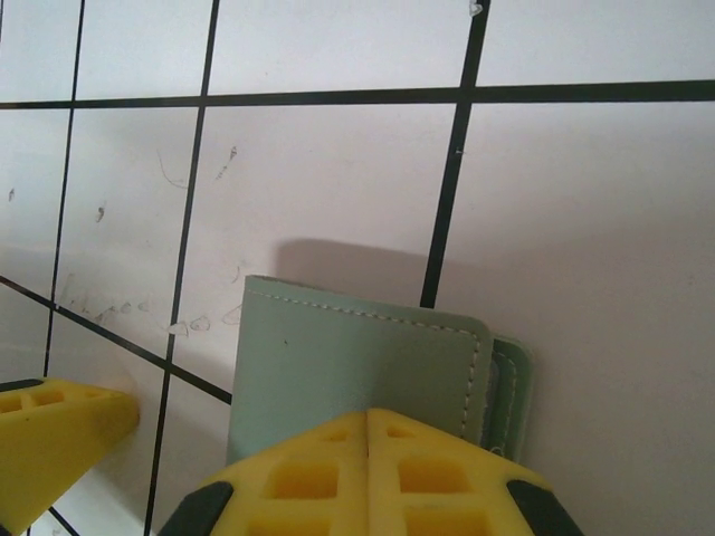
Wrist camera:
Where along the depth axis is the spot at pixel <683, 168>, counting from the camera?
A) 0.08 m
B) 0.15 m

A) 0.08 m

am i right that the spot at pixel <562, 343> is further from camera than the spot at pixel <400, 221>
A) No
B) Yes

A) No

Does the gap between the lens and the spot at pixel <661, 329> exceed 0.05 m?
A) No
B) Yes

B) Yes

I need to know: is the spot at pixel <641, 63> over 0.035 m from the camera?
A) Yes
B) No

A) Yes

Which one is more distant from the lens: the spot at pixel <107, 230> or the spot at pixel <351, 274>?
A) the spot at pixel <107, 230>
B) the spot at pixel <351, 274>

A) the spot at pixel <107, 230>

